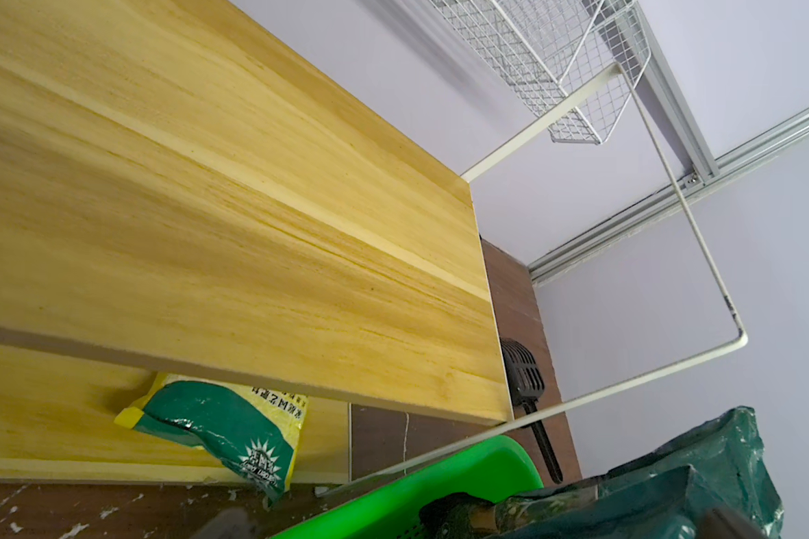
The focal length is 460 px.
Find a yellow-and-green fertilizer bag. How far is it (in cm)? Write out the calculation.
Position in the image: (241, 421)
Endpoints: (154, 379), (294, 454)
Apparent size = √((294 − 154)² + (454 − 379)²) = 159 px
True size ≈ 10.6 cm
Distance from the camera = focal length × true size ÷ apparent size = 460 × 10.6 ÷ 159 = 30.7 cm
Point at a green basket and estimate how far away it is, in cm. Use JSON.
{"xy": [374, 529], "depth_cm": 38.3}
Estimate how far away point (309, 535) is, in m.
0.304
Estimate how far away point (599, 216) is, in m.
0.901
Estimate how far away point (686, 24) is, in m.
0.601
